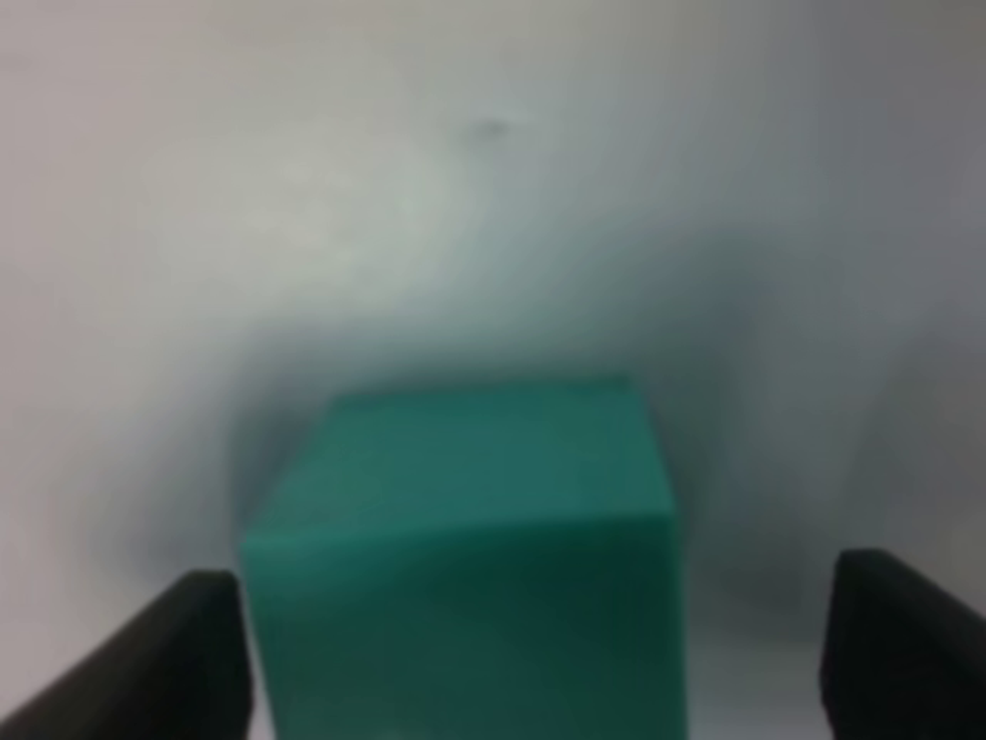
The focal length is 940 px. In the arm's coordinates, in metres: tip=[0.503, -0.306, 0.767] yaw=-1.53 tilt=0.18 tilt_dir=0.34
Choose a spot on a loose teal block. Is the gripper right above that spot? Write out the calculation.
Loose teal block: pixel (464, 540)
Going straight down, the gripper lands at: (515, 605)
Gap right in the image ≈ -0.005 m
Gap up in the image ≈ 0.018 m
Image right, in the arm's axes = (cos(yaw), sin(yaw)) = (cos(-1.53), sin(-1.53)) = (0.041, -0.999)
Image up, in the arm's axes = (-sin(yaw), cos(yaw)) = (0.999, 0.041)
Move = gap right · image right + gap up · image up = -0.005 · (0.041, -0.999) + 0.018 · (0.999, 0.041) = (0.018, 0.006) m
Goal = tip + move = (0.503, -0.306) + (0.018, 0.006) = (0.521, -0.300) m
Distance to move = √(0.018² + 0.006²) = 0.019 m
Lined up (within 0.02 m)? 0.019 < 0.02, so yes
